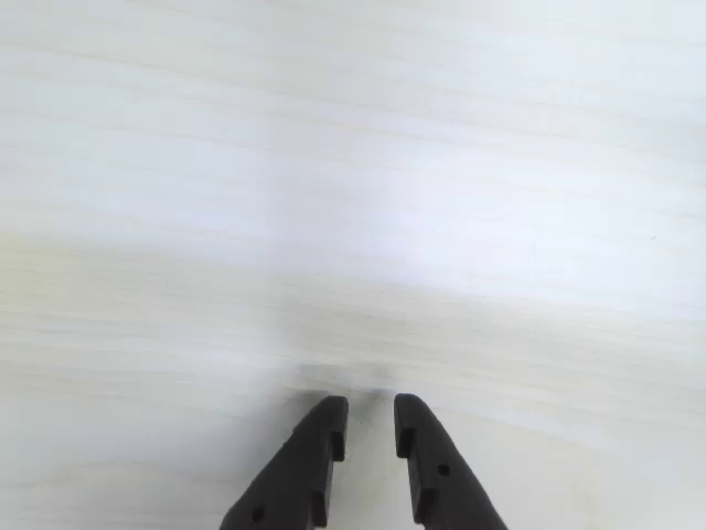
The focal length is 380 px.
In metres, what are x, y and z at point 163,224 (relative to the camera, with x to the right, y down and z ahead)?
(-0.052, -0.021, 0.125)

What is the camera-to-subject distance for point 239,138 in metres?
0.125

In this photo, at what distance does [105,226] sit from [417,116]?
0.108 m

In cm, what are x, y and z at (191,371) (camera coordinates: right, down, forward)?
(-4.3, 2.7, 12.6)

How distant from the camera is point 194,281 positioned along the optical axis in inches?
4.94

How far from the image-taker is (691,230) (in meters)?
0.131

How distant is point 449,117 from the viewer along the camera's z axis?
127mm

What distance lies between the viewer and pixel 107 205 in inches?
4.89

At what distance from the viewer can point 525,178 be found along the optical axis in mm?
128

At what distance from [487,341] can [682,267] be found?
7.3 cm

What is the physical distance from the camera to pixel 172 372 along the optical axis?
4.95 inches

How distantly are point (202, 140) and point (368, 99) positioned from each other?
0.056 metres

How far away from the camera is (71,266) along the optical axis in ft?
0.409

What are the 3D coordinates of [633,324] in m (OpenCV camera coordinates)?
(0.106, 0.012, 0.130)

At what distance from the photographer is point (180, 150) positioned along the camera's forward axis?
0.125 metres

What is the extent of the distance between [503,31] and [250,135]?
91 millimetres

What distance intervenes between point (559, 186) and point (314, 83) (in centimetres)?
8.8

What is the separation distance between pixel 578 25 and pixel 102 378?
0.198 m
